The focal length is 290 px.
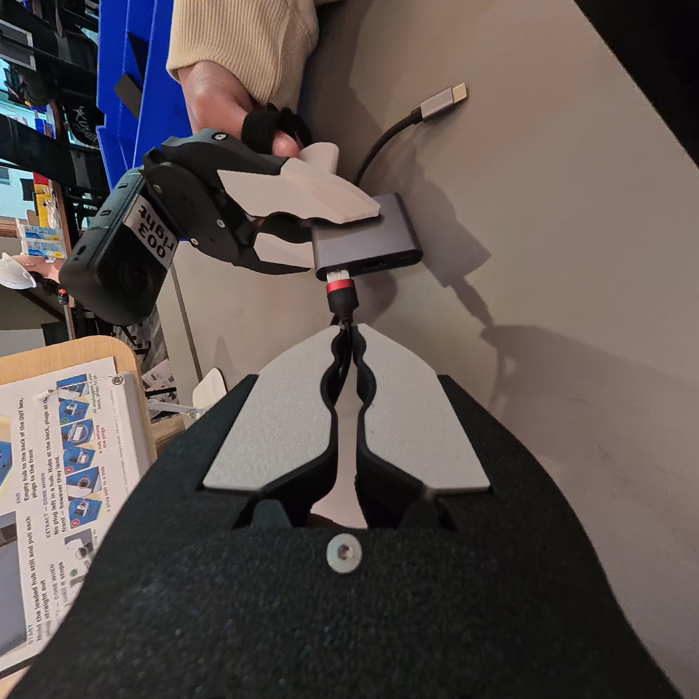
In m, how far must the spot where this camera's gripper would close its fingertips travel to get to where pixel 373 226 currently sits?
0.063

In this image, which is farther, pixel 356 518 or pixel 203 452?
pixel 356 518

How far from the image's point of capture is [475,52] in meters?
0.162

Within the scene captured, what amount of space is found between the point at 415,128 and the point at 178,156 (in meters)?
0.146

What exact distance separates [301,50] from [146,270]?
19.9 centimetres

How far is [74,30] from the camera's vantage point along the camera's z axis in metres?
2.473

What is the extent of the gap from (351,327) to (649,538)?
6.51 inches

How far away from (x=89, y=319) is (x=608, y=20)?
4.918 metres

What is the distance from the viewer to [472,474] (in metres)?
0.065

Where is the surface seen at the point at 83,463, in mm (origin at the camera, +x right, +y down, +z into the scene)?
(-303, 130, 335)

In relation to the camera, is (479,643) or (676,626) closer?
(479,643)

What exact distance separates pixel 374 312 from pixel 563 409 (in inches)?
5.36

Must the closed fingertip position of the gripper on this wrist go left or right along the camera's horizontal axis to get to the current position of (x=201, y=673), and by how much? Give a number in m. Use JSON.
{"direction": "left", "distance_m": 0.018}

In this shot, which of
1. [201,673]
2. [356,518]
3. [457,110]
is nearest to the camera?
[201,673]

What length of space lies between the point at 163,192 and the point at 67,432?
327 mm

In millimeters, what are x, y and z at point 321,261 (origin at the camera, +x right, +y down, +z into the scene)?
(-15, -47, 156)

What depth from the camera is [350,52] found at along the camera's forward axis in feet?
0.729

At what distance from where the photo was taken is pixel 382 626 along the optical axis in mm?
41

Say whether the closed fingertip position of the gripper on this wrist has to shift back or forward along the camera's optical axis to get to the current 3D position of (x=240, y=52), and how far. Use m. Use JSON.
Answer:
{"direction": "forward", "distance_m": 0.046}

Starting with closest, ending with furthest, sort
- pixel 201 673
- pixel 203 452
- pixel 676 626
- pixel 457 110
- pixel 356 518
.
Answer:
pixel 201 673 < pixel 203 452 < pixel 676 626 < pixel 457 110 < pixel 356 518

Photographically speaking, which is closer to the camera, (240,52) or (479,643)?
(479,643)

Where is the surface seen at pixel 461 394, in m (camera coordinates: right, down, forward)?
(0.034, 0.013, 0.088)

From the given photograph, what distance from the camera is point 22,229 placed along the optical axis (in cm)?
201.2

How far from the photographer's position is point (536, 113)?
0.479 ft

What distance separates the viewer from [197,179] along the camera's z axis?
171mm

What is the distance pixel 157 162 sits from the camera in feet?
0.582

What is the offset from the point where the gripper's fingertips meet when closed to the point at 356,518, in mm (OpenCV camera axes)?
(8, 166, 129)
